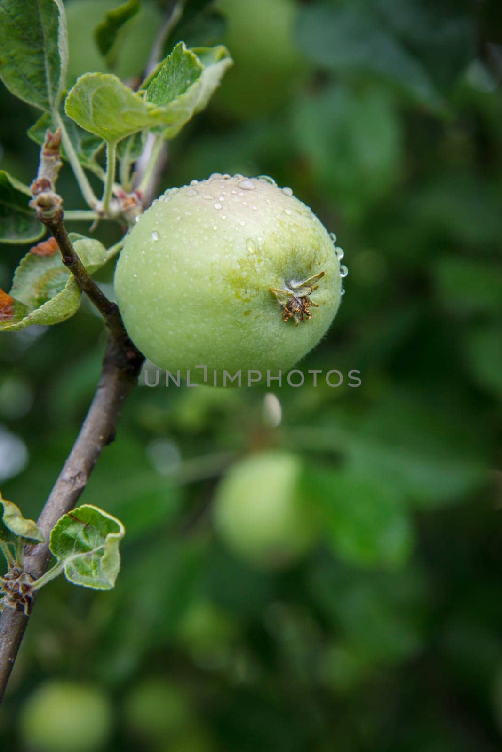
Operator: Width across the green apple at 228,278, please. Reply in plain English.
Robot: The span of the green apple at 228,278 from edge to edge is 0.057 m.
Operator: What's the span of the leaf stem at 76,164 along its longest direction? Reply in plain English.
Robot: The physical length of the leaf stem at 76,164 comes to roughly 0.029 m.
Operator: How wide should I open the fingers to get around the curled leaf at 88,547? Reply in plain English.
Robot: A grasp on the curled leaf at 88,547 requires a jaw opening of about 0.020 m.
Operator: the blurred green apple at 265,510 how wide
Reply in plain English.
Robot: The blurred green apple at 265,510 has a width of 0.047 m.
